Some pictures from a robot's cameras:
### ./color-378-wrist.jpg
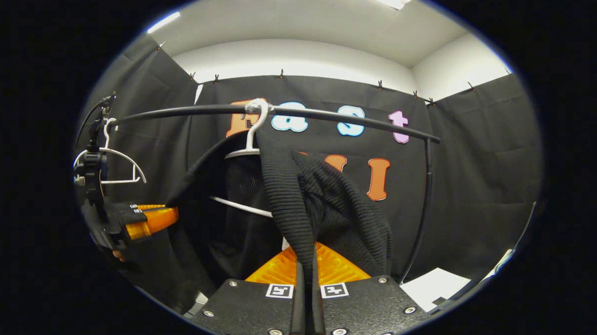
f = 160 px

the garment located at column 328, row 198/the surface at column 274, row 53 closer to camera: The garment located at column 328, row 198.
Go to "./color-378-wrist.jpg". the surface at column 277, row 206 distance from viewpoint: 126 mm.
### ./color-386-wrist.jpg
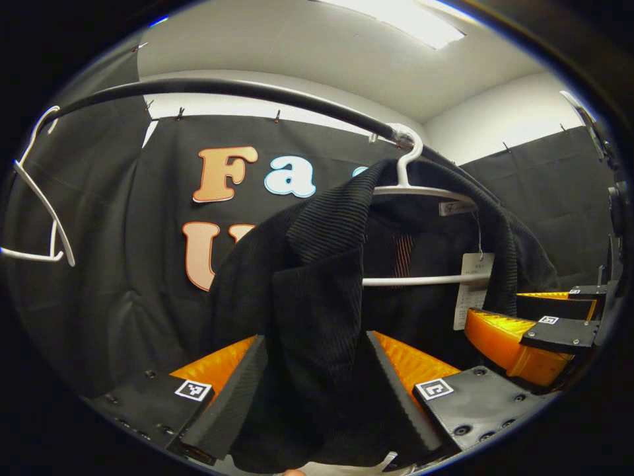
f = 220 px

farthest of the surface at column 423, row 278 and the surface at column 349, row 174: The surface at column 349, row 174.
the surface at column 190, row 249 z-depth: 725 mm.
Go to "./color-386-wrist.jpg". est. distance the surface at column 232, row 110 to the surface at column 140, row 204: 798 mm.
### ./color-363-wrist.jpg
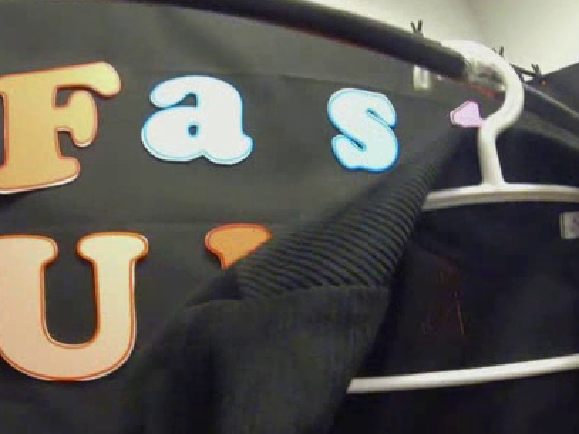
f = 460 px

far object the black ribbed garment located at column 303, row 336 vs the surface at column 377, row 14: The surface at column 377, row 14.
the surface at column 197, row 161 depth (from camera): 867 mm.
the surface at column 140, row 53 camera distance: 916 mm.
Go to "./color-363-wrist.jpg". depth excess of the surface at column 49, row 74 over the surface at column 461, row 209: 612 mm.
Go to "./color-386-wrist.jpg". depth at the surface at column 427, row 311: 168 mm.
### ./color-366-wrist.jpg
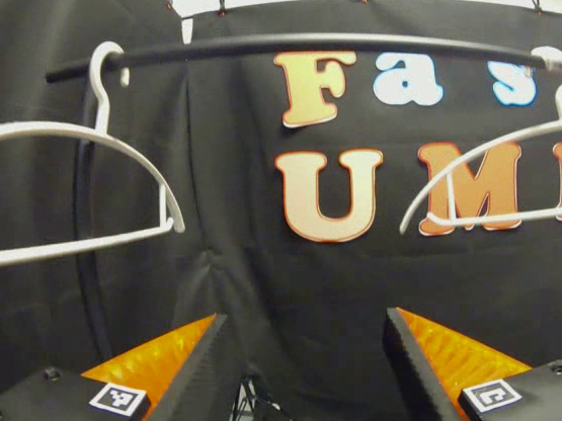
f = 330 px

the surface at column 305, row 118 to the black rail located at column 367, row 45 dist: 760 mm.
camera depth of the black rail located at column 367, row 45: 214 mm.
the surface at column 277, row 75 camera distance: 971 mm.
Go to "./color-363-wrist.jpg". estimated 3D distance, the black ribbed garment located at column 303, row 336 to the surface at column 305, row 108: 908 mm.
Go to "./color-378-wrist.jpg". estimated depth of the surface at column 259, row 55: 1691 mm.
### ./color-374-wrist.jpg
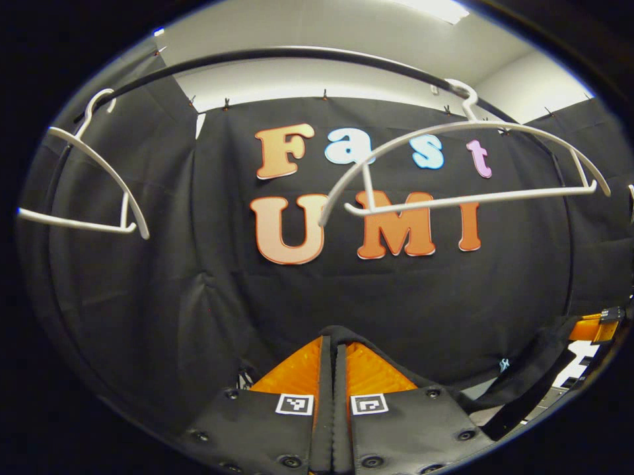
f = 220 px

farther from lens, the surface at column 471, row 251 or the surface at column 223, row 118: The surface at column 223, row 118.
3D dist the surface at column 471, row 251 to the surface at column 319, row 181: 768 mm.
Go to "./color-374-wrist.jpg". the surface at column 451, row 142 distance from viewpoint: 814 mm.
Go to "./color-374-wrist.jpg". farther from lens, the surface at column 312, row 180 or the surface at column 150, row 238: The surface at column 312, row 180.
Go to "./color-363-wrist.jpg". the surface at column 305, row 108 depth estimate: 990 mm.
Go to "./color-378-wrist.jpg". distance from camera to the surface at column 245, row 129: 1034 mm.
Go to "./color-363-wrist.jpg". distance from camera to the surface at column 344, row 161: 978 mm.
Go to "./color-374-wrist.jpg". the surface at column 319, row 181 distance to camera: 832 mm.
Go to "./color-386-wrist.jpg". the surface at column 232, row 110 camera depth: 962 mm.
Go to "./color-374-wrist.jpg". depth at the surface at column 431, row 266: 796 mm.
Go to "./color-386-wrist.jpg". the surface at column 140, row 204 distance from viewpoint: 677 mm.
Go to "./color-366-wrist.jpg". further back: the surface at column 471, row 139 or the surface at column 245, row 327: The surface at column 245, row 327.
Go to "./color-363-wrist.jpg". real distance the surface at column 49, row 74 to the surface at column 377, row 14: 1704 mm.
